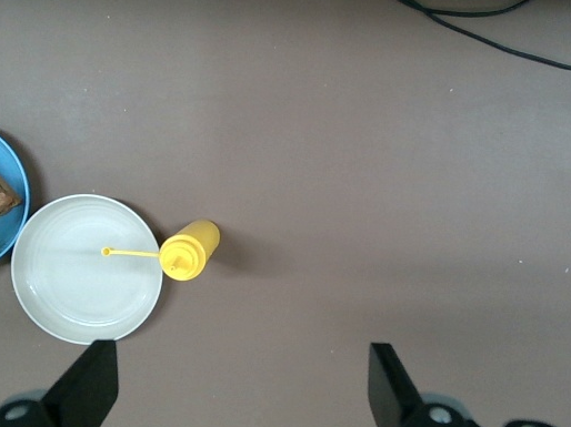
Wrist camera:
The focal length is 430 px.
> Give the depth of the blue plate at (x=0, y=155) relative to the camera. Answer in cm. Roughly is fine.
55 centimetres
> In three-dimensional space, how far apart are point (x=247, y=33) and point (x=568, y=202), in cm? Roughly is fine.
48 centimetres
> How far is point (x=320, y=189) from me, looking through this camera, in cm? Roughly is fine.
57 centimetres
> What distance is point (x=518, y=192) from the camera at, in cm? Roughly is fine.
58 centimetres
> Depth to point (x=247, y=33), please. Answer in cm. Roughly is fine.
55 centimetres
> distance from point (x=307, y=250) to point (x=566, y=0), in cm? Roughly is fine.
47 centimetres
